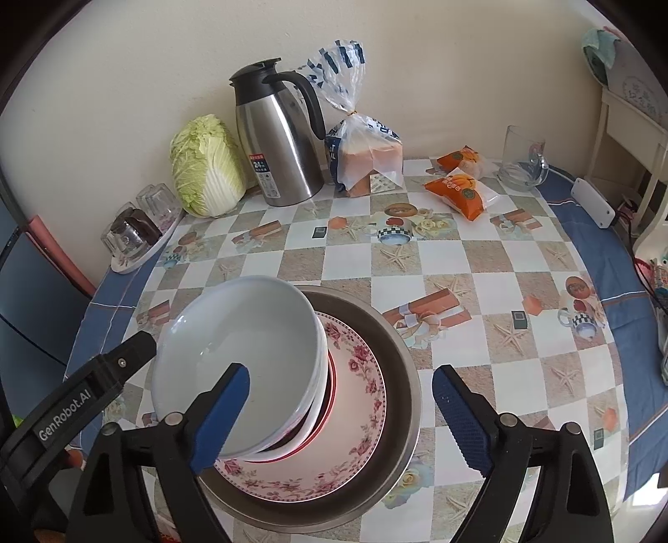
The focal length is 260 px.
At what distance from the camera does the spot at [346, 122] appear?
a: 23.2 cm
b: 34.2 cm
b

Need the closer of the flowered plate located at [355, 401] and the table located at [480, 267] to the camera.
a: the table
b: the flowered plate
b

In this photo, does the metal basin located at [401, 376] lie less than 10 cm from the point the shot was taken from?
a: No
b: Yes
a

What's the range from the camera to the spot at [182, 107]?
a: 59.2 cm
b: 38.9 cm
b

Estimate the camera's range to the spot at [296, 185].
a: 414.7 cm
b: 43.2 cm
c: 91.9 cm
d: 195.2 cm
b

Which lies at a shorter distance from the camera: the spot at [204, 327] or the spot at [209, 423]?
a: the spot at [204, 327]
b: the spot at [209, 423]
b

